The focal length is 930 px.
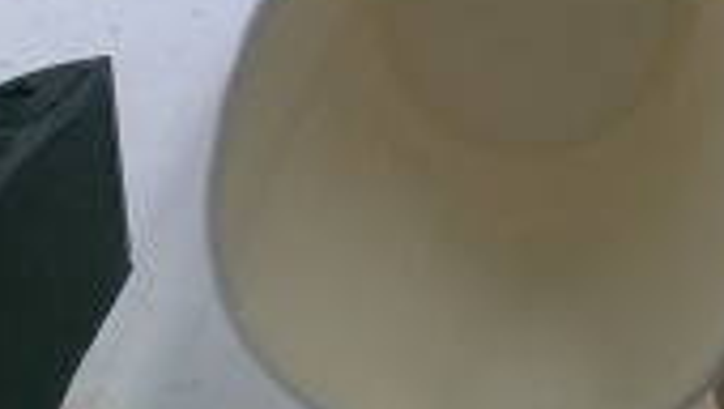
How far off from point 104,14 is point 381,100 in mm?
231

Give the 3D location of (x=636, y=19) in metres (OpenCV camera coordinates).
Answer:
(0.043, -0.029, 0.142)

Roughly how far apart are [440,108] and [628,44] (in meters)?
0.032

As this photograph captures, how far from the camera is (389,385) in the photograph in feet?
0.424

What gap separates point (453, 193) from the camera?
149 millimetres

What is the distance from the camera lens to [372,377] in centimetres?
12.8

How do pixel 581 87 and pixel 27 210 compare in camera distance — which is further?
pixel 581 87

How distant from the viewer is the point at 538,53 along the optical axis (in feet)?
0.484

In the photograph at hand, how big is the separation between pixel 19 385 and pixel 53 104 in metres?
0.027

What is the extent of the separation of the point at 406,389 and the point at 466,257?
0.022 metres

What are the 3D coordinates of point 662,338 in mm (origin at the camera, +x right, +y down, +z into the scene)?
(40, 18, 125)

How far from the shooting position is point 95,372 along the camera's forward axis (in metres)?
0.230

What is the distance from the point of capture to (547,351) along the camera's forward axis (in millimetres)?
135

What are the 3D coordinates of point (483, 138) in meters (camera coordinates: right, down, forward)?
(0.020, -0.011, 0.155)

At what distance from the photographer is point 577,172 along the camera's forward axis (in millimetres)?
152

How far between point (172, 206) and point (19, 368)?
195 millimetres

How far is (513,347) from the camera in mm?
136

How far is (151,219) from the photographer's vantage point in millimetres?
271

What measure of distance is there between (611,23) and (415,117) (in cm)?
3.5
